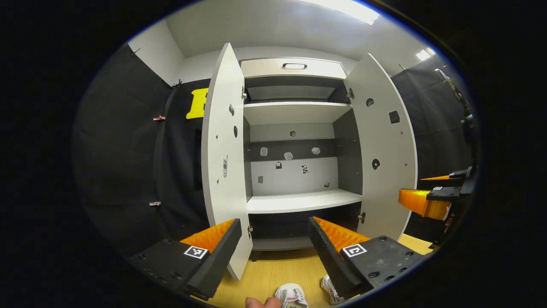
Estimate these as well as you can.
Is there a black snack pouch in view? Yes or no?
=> no
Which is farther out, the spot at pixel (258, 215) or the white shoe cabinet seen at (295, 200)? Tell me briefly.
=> I'd go with the spot at pixel (258, 215).
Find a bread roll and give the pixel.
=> I can't answer that: there isn't a bread roll in the photo.
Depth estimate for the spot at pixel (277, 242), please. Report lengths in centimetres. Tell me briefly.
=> The spot at pixel (277, 242) sits about 45.7 centimeters away.
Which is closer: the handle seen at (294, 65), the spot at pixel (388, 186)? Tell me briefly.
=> Should be the spot at pixel (388, 186).
